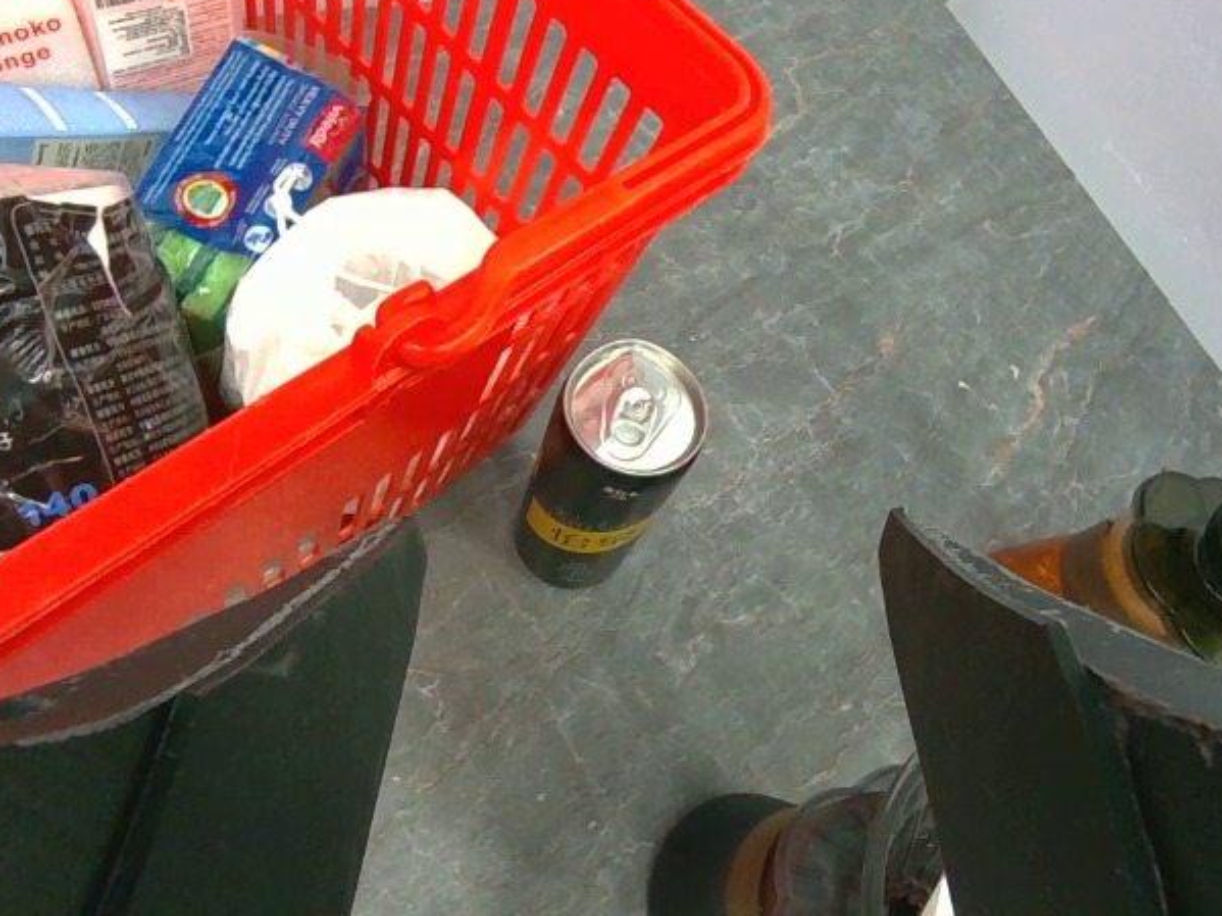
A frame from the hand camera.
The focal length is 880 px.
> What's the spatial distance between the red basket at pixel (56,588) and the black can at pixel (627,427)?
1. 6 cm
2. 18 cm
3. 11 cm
2
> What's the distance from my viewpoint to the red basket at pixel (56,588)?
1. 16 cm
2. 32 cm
1
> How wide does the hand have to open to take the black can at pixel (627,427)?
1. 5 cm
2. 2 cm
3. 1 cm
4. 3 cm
1
